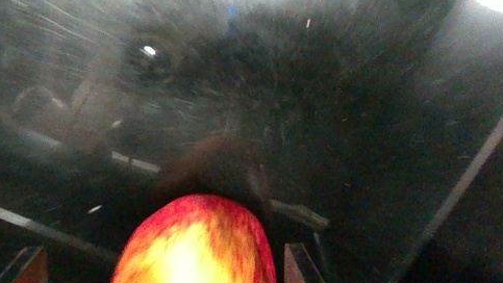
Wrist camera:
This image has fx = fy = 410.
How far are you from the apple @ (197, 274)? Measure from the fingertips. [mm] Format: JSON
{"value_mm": 24}

